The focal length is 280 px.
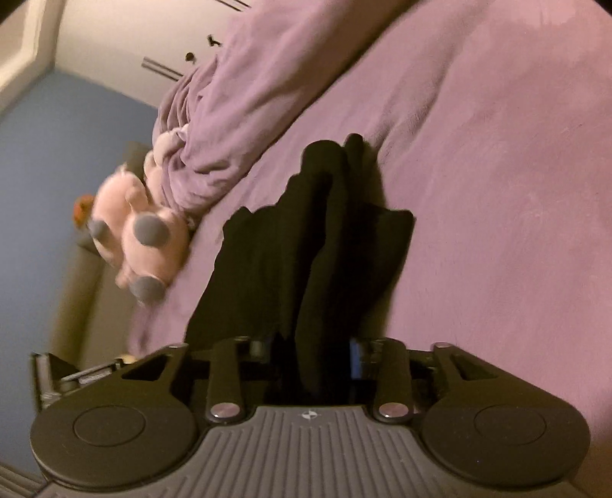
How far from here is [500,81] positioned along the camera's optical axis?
12.1 centimetres

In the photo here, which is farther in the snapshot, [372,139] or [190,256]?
[190,256]

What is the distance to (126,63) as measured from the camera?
158.9 centimetres

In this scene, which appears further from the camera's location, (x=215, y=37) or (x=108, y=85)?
(x=108, y=85)

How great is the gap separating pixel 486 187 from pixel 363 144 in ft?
0.395

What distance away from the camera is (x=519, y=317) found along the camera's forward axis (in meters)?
0.089

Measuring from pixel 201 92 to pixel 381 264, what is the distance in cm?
78.4

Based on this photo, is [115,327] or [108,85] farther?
[108,85]

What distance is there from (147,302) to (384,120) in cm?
79.2

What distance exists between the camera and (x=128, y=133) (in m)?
1.881

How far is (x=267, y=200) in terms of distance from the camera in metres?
0.376

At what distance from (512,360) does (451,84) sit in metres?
0.181

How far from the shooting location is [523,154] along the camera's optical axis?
104mm

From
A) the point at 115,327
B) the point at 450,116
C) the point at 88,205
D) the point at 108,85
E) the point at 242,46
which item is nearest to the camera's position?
the point at 450,116

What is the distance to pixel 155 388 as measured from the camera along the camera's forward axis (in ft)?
0.192

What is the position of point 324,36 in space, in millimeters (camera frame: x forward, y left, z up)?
(287, -20, 285)

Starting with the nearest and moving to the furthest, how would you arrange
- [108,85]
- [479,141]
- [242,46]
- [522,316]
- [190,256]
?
[522,316] → [479,141] → [242,46] → [190,256] → [108,85]

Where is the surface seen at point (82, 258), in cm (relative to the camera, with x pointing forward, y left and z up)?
(118.8, 123.1, -0.1)

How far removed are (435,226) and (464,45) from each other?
156 millimetres

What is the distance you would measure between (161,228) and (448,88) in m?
0.700

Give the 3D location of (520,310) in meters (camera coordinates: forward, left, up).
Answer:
(0.089, -0.084, -0.021)

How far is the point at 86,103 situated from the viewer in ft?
5.374

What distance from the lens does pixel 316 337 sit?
0.120 metres
